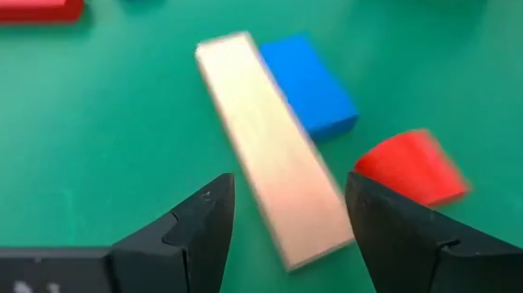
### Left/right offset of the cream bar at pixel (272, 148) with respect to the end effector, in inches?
For the fingers to line up with the cream bar at pixel (272, 148), the hand should shift 0.2 inches to the left.

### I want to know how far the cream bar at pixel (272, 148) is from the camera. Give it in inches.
The camera is separated from the cream bar at pixel (272, 148) by 4.9 inches.

